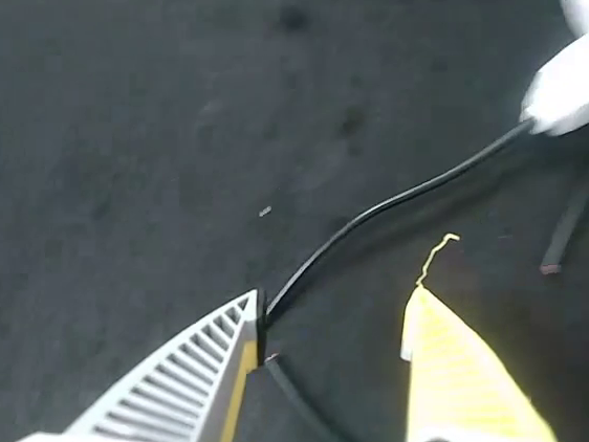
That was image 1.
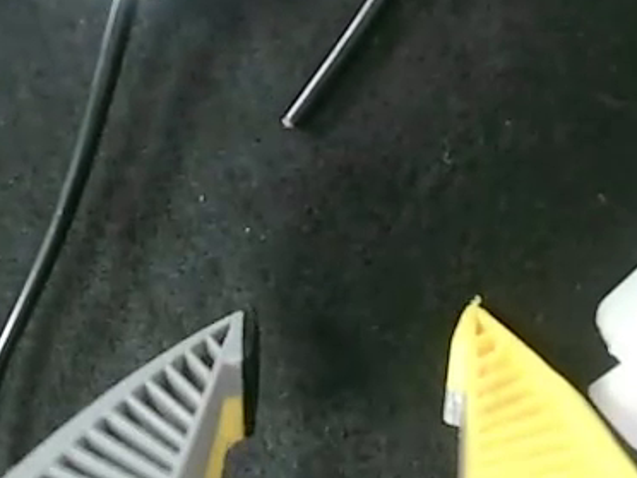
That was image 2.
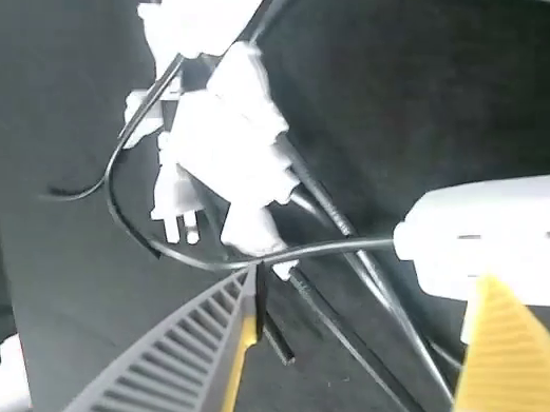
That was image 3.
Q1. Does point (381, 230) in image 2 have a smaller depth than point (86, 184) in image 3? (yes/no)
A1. Yes

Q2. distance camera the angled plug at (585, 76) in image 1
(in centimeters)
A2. 15.6 centimeters

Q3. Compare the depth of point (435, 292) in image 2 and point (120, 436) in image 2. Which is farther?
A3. Point (435, 292) in image 2

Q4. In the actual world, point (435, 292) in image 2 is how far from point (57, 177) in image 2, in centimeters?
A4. 6.9 centimeters

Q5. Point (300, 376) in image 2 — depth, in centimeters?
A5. 13.5 centimeters

